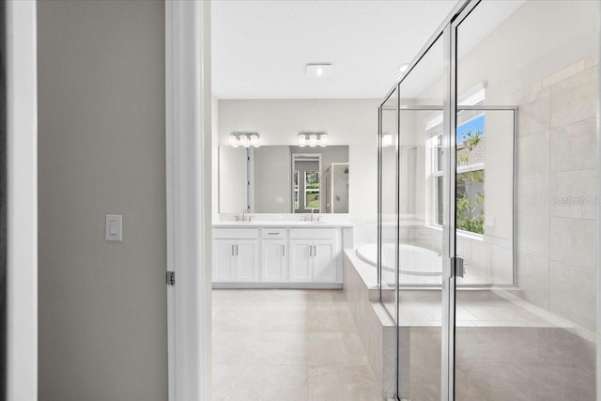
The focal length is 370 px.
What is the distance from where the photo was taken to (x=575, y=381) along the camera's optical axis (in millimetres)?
776

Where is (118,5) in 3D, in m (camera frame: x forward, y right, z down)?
(1.36, -0.66, -0.71)

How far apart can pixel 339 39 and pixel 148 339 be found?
8.81 ft

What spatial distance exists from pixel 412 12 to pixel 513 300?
91.3 inches

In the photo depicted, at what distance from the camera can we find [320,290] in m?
4.36

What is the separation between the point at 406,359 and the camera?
6.26 feet

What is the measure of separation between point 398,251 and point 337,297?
2.05 m

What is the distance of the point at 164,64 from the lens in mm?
1350

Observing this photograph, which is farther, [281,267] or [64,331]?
[281,267]

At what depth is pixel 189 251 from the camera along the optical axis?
53.2 inches

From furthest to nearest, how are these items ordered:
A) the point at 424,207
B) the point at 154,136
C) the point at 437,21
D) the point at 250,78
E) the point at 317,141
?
the point at 317,141 → the point at 250,78 → the point at 437,21 → the point at 424,207 → the point at 154,136

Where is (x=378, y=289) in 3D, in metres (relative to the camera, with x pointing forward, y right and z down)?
(2.50, 0.52, 0.60)

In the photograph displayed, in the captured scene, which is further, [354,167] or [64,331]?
[354,167]

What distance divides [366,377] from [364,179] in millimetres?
2970

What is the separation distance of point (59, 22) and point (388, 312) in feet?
6.90

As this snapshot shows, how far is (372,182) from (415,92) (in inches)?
122

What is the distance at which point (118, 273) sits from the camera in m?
1.38

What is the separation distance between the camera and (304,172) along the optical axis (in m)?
4.96

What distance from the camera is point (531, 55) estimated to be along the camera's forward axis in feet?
2.98

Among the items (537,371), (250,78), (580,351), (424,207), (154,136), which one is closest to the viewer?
(580,351)

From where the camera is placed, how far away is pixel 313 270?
4.40 metres

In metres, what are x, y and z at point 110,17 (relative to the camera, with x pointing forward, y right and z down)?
(1.37, -0.70, -0.67)

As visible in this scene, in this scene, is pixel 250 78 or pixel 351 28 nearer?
pixel 351 28
